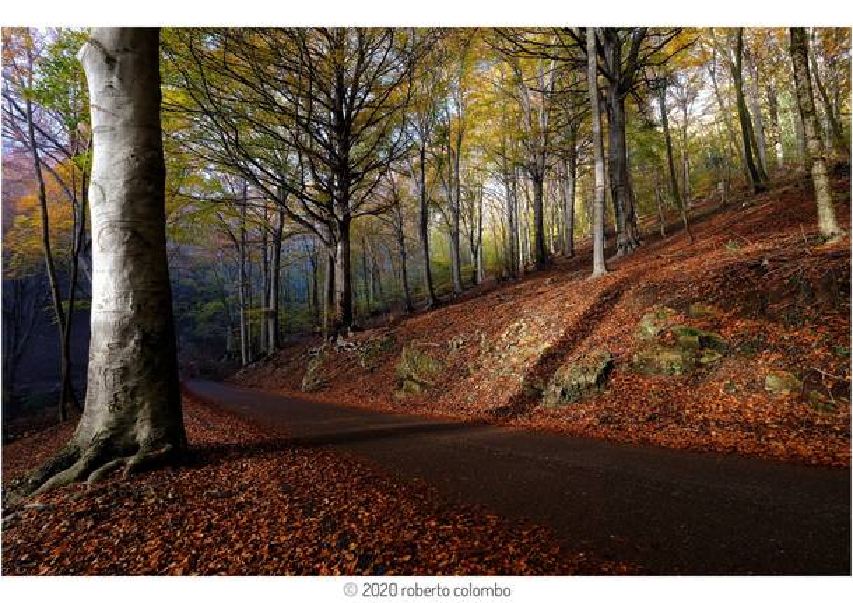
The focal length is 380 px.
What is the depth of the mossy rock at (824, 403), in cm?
419.5
